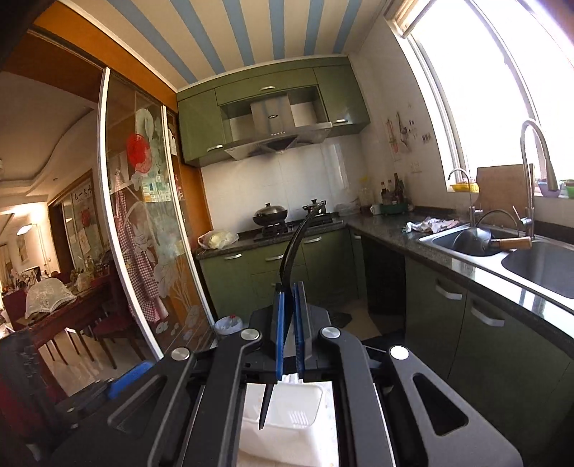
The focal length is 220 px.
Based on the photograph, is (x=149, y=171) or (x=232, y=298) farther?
(x=232, y=298)

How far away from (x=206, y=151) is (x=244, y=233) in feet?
2.963

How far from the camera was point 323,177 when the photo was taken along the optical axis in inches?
87.29

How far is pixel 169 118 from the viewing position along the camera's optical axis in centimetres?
161.7

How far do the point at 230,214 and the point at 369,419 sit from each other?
2.330 m

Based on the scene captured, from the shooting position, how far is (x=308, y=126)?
5.483 feet

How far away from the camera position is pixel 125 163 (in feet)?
3.311

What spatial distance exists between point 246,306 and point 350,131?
6.434 feet

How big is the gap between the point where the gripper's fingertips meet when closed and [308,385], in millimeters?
156

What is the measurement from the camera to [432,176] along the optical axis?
4.035 ft

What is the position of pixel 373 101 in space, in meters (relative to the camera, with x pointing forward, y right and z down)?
(1.601, 0.795, -1.223)

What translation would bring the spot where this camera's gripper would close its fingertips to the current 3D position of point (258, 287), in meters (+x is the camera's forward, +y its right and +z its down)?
(1.704, -0.230, 0.384)

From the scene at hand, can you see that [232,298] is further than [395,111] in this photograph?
Yes

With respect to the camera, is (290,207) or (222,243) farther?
(290,207)

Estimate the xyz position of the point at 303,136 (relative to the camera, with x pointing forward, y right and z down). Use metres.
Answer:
(1.823, 0.161, -0.897)

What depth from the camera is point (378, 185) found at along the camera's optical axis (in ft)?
6.594

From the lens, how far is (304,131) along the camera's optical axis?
5.593 feet

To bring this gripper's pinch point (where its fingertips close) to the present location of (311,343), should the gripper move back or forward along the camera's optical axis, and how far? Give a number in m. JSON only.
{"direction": "back", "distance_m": 0.053}

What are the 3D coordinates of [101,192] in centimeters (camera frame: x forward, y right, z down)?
(79.5, -90.5, -22.0)

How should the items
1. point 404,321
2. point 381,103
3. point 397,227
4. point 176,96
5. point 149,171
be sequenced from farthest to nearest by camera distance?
point 176,96
point 381,103
point 149,171
point 397,227
point 404,321

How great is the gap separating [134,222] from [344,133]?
2.021 metres

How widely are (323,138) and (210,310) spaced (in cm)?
193.1

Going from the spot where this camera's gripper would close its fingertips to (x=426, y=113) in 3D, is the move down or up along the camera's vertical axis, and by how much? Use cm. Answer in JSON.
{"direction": "up", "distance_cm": 84.2}

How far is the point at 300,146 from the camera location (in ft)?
7.066

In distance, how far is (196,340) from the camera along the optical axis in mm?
1455

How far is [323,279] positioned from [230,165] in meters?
1.469

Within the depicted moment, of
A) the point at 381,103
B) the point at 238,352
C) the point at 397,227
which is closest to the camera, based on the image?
the point at 238,352
